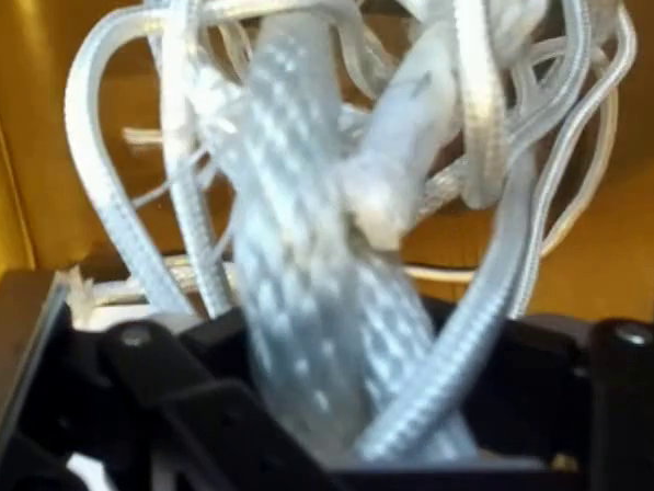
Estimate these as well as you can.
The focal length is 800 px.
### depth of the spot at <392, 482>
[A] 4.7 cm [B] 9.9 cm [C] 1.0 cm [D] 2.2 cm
[B]

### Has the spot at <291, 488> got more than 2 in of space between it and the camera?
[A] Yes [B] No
[A]

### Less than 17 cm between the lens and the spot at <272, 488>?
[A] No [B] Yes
[B]

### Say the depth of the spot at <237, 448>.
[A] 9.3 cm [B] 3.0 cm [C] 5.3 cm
[A]

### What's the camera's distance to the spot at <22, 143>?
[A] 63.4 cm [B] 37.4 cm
[B]

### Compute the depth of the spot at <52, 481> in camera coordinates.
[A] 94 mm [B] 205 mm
[A]

